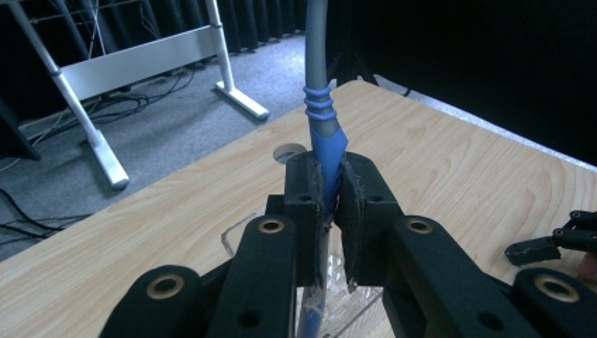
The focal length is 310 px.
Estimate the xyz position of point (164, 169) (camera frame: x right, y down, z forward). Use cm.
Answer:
(-58.7, 0.2, 133.0)

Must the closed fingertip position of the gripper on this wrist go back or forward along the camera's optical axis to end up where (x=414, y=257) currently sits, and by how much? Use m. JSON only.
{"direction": "back", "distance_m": 0.051}

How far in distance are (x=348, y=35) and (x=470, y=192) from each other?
3.556ft

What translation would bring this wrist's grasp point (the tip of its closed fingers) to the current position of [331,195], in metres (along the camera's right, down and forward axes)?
(0.002, 0.001, -0.009)

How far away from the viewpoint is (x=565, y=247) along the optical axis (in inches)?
10.70

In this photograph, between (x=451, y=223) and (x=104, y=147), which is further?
(x=104, y=147)

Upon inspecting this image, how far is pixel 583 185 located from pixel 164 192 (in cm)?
52.8

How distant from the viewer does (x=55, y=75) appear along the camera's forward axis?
1.227 meters

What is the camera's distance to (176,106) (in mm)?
1719

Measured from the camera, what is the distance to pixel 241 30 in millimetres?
2169

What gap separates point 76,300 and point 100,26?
1.752 meters

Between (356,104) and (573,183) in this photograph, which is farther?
(356,104)

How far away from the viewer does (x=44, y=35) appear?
1.457m

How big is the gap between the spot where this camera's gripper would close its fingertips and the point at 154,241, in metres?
0.294

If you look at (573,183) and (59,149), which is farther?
(59,149)

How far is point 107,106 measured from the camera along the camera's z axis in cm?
176.0

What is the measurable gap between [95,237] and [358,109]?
1.380 ft

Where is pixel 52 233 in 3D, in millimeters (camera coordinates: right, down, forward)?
(-906, 235, 1117)

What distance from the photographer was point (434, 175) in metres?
0.398

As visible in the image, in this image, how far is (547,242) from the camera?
0.899ft

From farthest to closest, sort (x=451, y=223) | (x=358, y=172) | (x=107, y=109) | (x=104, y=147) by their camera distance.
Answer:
(x=107, y=109), (x=104, y=147), (x=451, y=223), (x=358, y=172)

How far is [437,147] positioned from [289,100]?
133.2 centimetres

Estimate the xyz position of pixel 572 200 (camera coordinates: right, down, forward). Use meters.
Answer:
(0.323, 0.037, 0.357)

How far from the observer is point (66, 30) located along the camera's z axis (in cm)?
149.1

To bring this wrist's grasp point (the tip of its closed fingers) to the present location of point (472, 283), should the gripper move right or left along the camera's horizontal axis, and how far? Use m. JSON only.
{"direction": "right", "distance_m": 0.022}

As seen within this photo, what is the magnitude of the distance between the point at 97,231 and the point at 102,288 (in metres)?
0.079

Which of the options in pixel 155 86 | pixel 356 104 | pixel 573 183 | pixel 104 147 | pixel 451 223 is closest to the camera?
pixel 451 223
